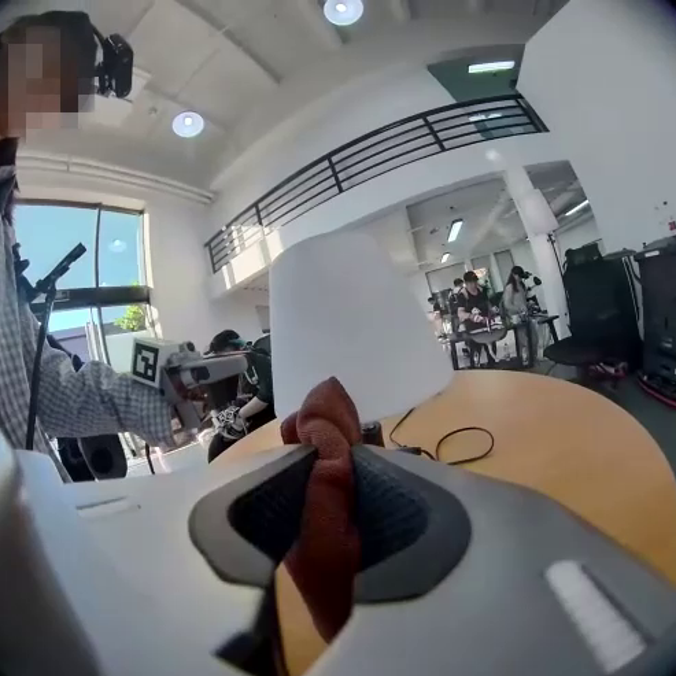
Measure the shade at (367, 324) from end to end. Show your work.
Real span ≈ 15.4 cm
Endpoints: (272, 331), (429, 321)
Apparent span = sqrt((429 - 272)^2 + (331 - 321)^2) = 157 px
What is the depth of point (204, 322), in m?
3.533
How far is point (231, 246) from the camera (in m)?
3.485
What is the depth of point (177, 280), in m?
3.131
